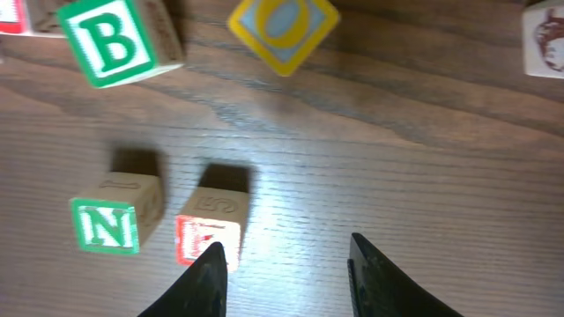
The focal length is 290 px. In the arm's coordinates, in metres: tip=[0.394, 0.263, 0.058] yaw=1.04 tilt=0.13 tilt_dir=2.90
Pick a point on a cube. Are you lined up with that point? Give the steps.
Cube: at (120, 33)
Going straight down, the gripper lands at: (284, 185)
Offset right in the image ≈ -0.061 m
Offset up in the image ≈ 0.073 m
Image right, in the arm's axes = (cos(yaw), sin(yaw)) = (cos(1.04), sin(1.04)) = (0.506, 0.862)
Image up, in the arm's axes = (-sin(yaw), cos(yaw)) = (-0.862, 0.506)
Move = offset right × image right + offset up × image up = -0.061 × (0.506, 0.862) + 0.073 × (-0.862, 0.506) = (-0.094, -0.016) m
Goal = tip + move = (0.394, 0.263) + (-0.094, -0.016) = (0.300, 0.247) m
Length of the move = √((-0.094)² + (-0.016)²) = 0.095 m
Lined up (within 0.02 m)? 0.095 ≥ 0.02, so no
